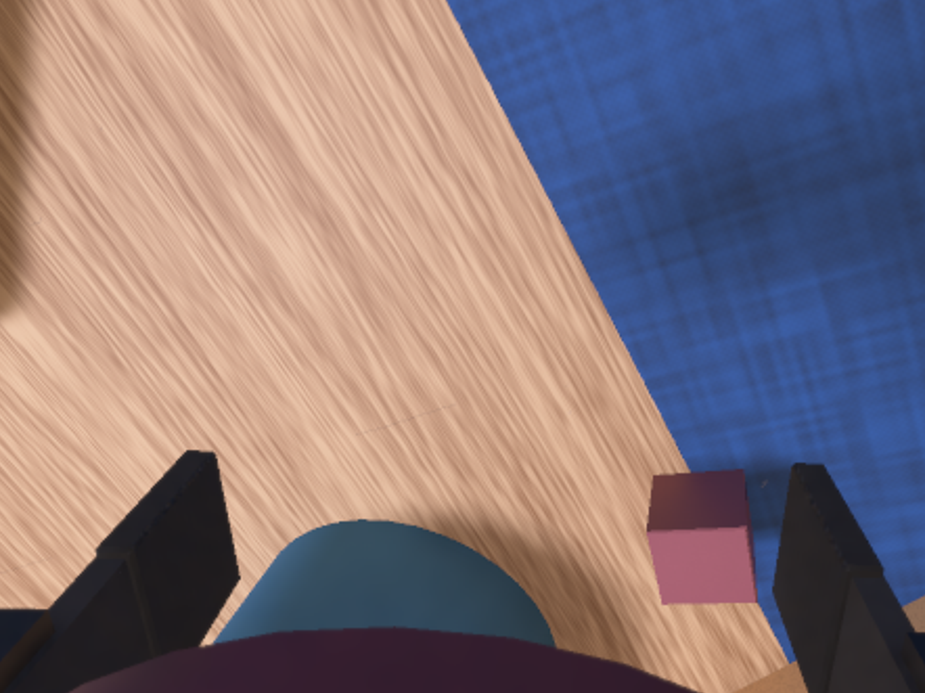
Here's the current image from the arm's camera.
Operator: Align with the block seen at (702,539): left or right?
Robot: right
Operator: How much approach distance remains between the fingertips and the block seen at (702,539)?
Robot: 5.6 cm
